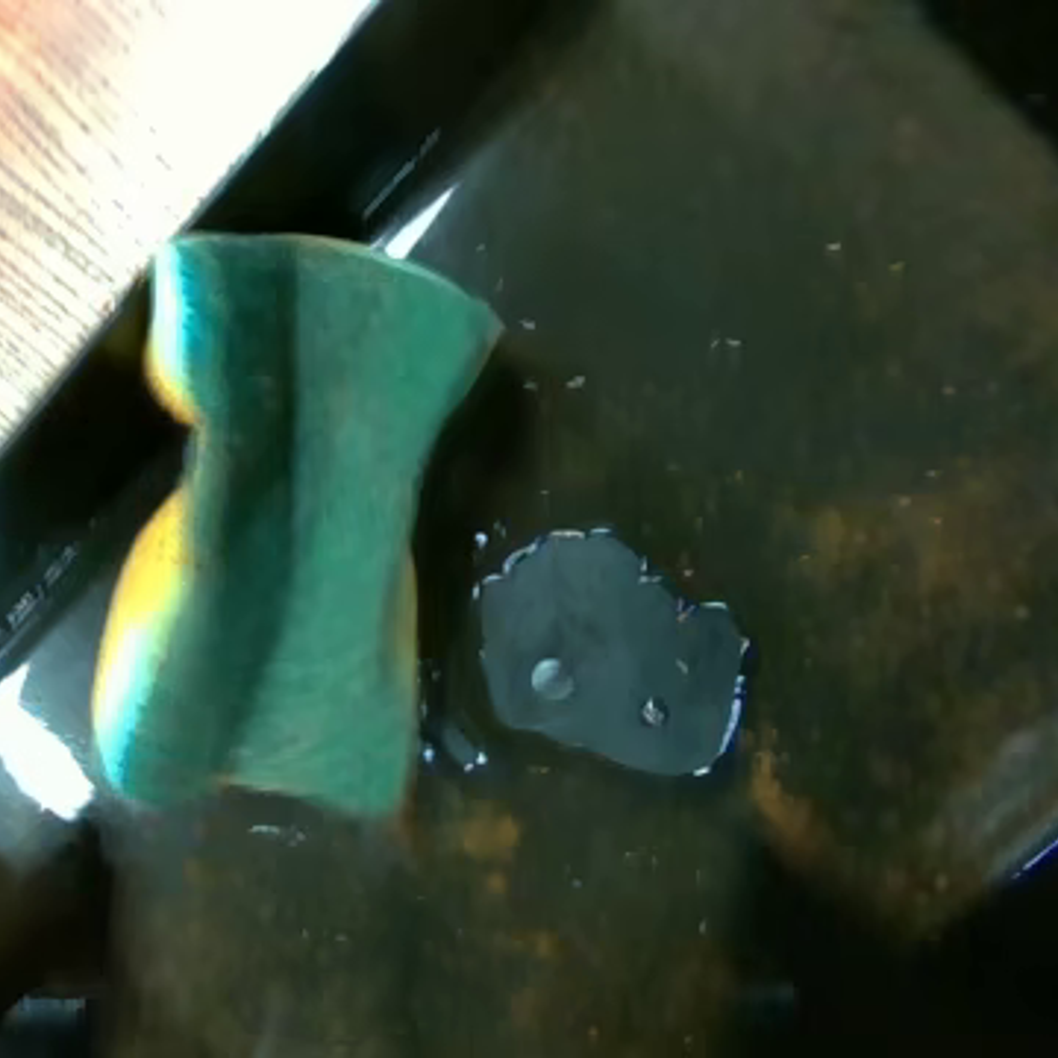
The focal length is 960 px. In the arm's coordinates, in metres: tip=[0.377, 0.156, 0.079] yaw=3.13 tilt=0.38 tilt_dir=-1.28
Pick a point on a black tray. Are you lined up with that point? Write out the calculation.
Black tray: pixel (909, 254)
Spot straight below the gripper: (468, 666)
Gap right in the image ≈ 0.076 m
Gap up in the image ≈ 0.077 m
Image right, in the arm's axes = (cos(yaw), sin(yaw)) = (cos(3.13), sin(3.13)) = (-1.000, 0.012)
Image up, in the arm's axes = (-sin(yaw), cos(yaw)) = (-0.012, -1.000)
Move = gap right · image right + gap up · image up = 0.076 · (-1.000, 0.012) + 0.077 · (-0.012, -1.000) = (-0.077, -0.076) m
New position = tip + move = (0.377, 0.156) + (-0.077, -0.076) = (0.300, 0.080) m
Distance to move = √((-0.077)² + (-0.076)²) = 0.108 m
Lined up (within 0.02 m)? 0.108 ≥ 0.02, so no
